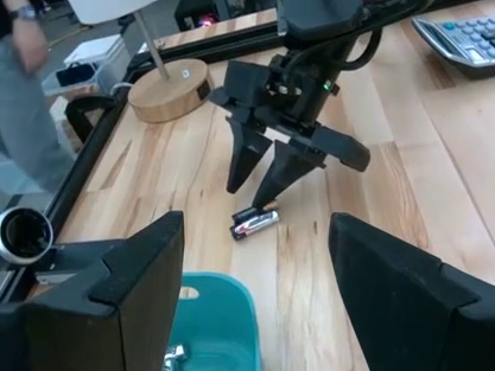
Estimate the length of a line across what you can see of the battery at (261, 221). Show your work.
True size ≈ 4.8 cm
Endpoints: (233, 234), (278, 215)
Apparent size = √((278 − 233)² + (234 − 215)²) = 49 px
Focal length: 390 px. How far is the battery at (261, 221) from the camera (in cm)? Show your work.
Depth = focal length × true size / apparent size = 390 × 4.8 / 49 = 38.2 cm
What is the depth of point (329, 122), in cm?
47.7
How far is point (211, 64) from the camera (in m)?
0.703
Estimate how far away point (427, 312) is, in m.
0.063
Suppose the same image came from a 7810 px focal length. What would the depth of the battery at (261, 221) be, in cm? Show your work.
Depth = focal length × true size / apparent size = 7810 × 4.8 / 49 = 765.1 cm
